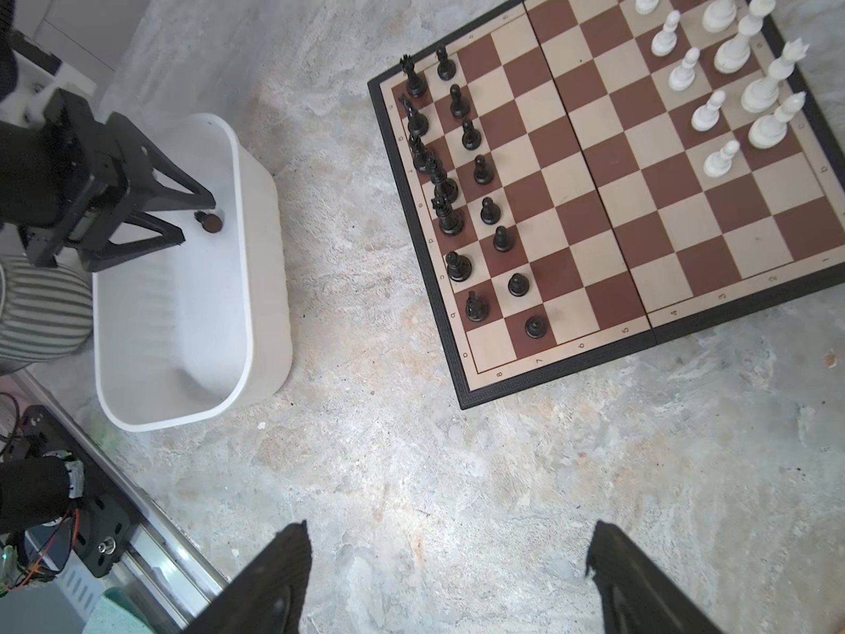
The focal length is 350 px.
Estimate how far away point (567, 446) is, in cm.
26.9
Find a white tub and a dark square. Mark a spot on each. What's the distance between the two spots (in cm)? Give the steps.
White tub: at (189, 307), depth ≈ 37.2 cm
Dark square: at (809, 225), depth ≈ 23.1 cm
Gap across the image ≈ 50.6 cm
Depth gap = 37.2 - 23.1 = 14.1 cm
Straight-line distance = √(gap across the image² + depth gap²) = √(50.6² + 14.1²) = 52.5 cm
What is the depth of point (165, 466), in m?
0.362
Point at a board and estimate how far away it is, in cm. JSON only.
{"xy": [651, 252], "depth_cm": 25.2}
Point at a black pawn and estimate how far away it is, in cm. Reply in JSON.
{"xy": [471, 135], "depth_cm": 28.5}
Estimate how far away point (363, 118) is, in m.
0.344
